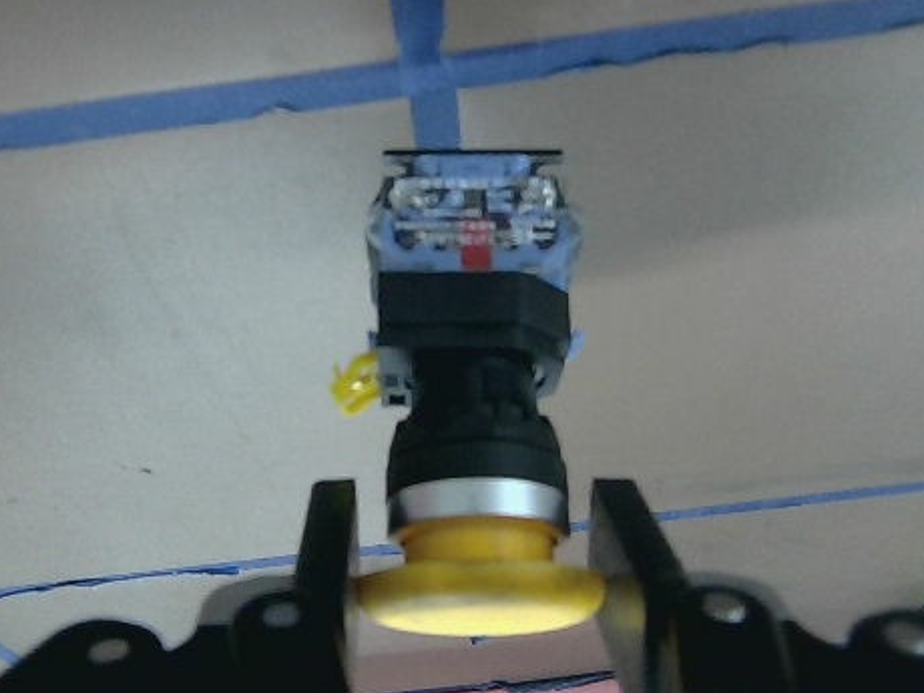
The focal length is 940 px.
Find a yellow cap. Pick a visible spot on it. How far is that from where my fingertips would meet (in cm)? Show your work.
Where the fingertips would meet: pixel (475, 521), depth: about 15.9 cm
Yellow cap: pixel (479, 577), depth: about 13.3 cm
Ahead = object depth - fingertip depth = 13.3 - 15.9 = -2.6 cm
Right of the fingertips: about -0.1 cm
Down from the fingertips: about 0.2 cm
Straight-line distance = sqrt(ahead^2 + right^2 + down^2) = sqrt((-2.6)^2 + (-0.1)^2 + 0.2^2) = 2.6 cm
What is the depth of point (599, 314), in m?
0.256
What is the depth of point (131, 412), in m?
0.280
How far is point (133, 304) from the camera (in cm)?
23.7
